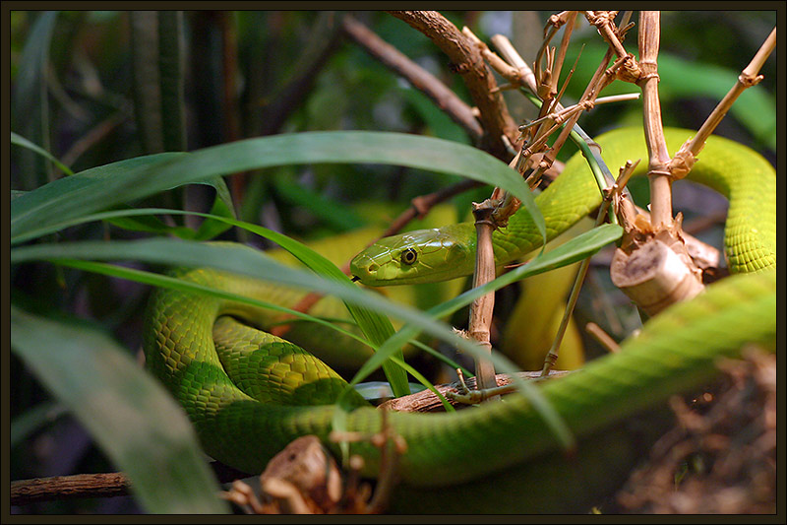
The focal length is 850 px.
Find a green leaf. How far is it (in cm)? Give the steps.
Pixel: (255, 159)
Opposite edges: (15, 202), (514, 170)
Span in the image = sqrt((514 - 15)^2 + (202 - 170)^2) = 500 px
Physical span ≈ 15.0 cm
Distance from the camera = focal length * physical span / span in the image = 850 * 15.0 / 500 = 25.5 cm
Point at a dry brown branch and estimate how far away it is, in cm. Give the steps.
Pixel: (654, 121)
Opposite edges: (646, 11), (660, 228)
Span in the image = sqrt((660 - 646)^2 + (228 - 11)^2) = 217 px
Physical span ≈ 7.7 cm
Distance from the camera = focal length * physical span / span in the image = 850 * 7.7 / 217 = 30.2 cm
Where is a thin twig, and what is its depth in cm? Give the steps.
Pixel: (470, 76)
Opposite edges: (425, 11), (510, 157)
Span in the image = sqrt((510 - 425)^2 + (157 - 11)^2) = 169 px
Physical span ≈ 8.2 cm
Distance from the camera = focal length * physical span / span in the image = 850 * 8.2 / 169 = 41.2 cm
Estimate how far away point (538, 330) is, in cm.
52.2
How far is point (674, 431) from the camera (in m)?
0.24
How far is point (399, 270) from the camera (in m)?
0.41
